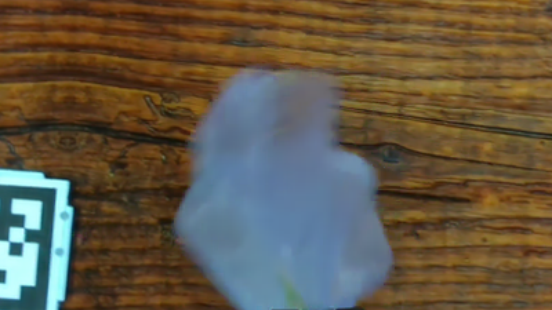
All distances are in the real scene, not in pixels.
the point at (155, 137) / the point at (538, 157) distance: 46.3 centimeters
the point at (504, 14) ↔ the point at (257, 10) distance: 30.1 centimeters
camera range to the point at (376, 157): 74.6 centimeters
camera depth of the point at (504, 14): 74.6 centimeters
